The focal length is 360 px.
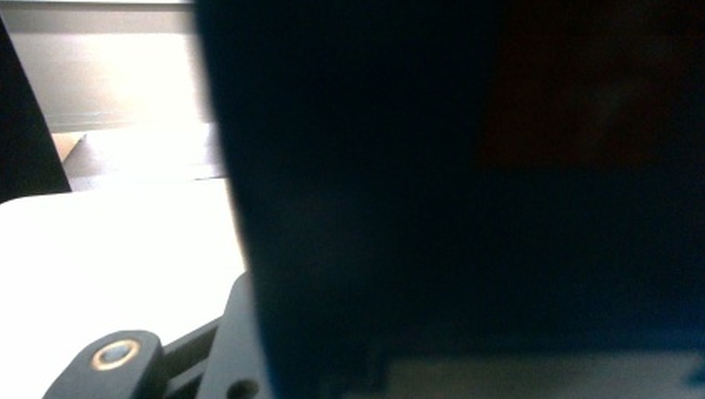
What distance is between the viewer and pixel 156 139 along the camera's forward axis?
155.7 cm

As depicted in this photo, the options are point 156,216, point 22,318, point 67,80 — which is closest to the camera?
point 22,318

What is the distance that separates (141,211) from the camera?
1.191 ft

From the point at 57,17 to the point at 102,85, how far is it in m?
0.212

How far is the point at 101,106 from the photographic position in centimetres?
121.4

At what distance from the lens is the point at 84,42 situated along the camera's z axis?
1.097 m

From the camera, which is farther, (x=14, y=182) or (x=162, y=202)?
(x=14, y=182)

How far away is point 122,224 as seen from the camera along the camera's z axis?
345 millimetres

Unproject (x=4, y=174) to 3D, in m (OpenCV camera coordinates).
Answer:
(-0.811, -0.058, 0.839)

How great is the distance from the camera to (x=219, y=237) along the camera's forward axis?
33.7 centimetres

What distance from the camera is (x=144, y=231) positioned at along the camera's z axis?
13.37 inches

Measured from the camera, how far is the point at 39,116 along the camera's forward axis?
0.925m

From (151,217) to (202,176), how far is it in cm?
123.9

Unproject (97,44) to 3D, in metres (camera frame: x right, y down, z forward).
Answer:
(-0.792, -0.483, 1.117)

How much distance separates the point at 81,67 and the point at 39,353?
1211 mm

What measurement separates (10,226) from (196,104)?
45.26 inches

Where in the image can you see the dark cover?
[458,206]

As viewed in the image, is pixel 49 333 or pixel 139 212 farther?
pixel 139 212
